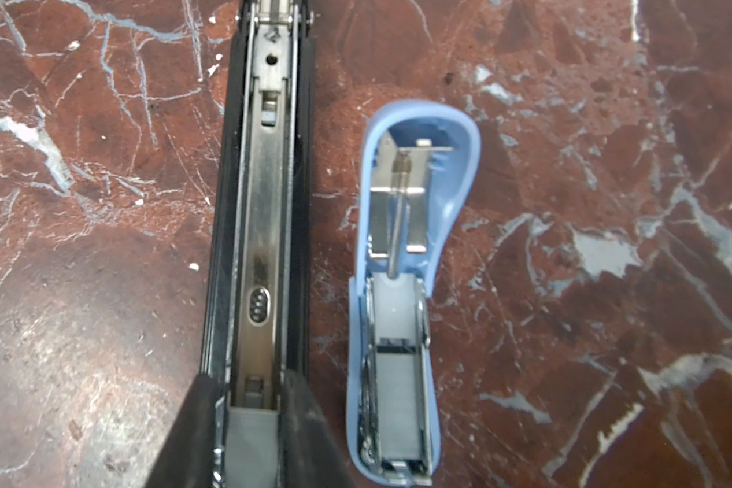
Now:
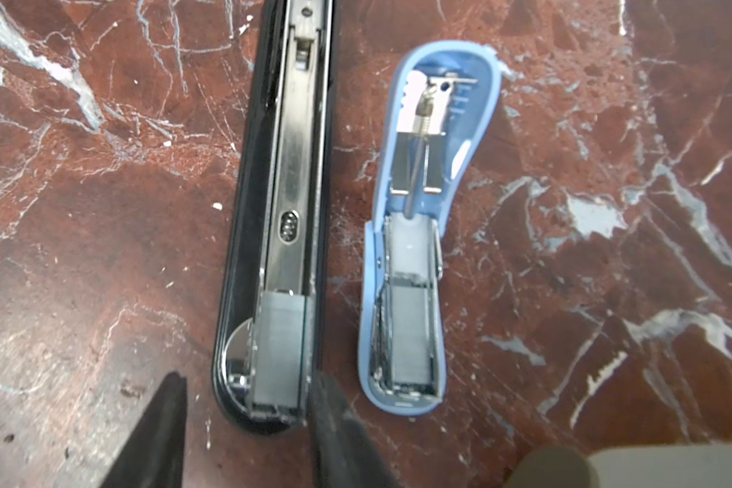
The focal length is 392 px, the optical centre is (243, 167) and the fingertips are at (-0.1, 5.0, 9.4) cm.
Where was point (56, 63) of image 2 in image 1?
[21, 123]
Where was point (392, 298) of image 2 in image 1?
[377, 368]
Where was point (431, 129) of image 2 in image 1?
[411, 185]
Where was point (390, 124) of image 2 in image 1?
[364, 183]
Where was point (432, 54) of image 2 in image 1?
[399, 122]
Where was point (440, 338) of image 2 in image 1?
[433, 403]
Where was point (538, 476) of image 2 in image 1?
out of view
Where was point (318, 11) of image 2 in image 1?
[284, 57]
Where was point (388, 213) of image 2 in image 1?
[370, 274]
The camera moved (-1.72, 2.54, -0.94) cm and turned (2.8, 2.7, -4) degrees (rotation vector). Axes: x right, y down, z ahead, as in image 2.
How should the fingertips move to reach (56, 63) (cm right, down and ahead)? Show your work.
Match in image 1: (21, 123)
Lens distortion: small
Without the rotation = (21, 123) rotated by (-2.8, -2.7, 4) degrees = (0, 125)
Parallax in y = 125 - 63 = 62 px
Pixels from centre = 125 - 167 = -42 px
Depth = (focal length · move down - pixels from centre · move ahead) / parallax = (392 · 2.54 - (-42) · (-0.94)) / 62 = (995.68 - 39.48) / 62 = 956.2 / 62 = 15.4 cm
Right of the camera ≈ -7.4 cm
Down from the camera ≈ -3.9 cm
Offset = (right, down, depth) - fingertips = (-7.4, -3.9, 15.4) - (-0.1, 5.0, 9.4) = (-7.3, -8.9, 6.0) cm
Would the fingertips close on that exact spot? no
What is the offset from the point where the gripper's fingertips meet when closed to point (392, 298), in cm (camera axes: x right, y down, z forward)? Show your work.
Match in image 1: (377, 368)
Lens distortion: small
Without the rotation = (377, 368) rotated by (-2.8, -2.7, 4) degrees = (345, 398)
Parallax in y = 398 - 298 = 100 px
Pixels from centre = 398 - 167 = 231 px
Depth = (focal length · move down - pixels from centre · move ahead) / parallax = (392 · 2.54 - 231 · (-0.94)) / 100 = (995.68 - (-217.14)) / 100 = 1212.82 / 100 = 12.1 cm
Right of the camera ≈ 4.6 cm
Down from the camera ≈ 3.8 cm
Offset = (right, down, depth) - fingertips = (4.6, 3.8, 12.1) - (-0.1, 5.0, 9.4) = (4.7, -1.2, 2.7) cm
Would the fingertips close on that exact spot? no
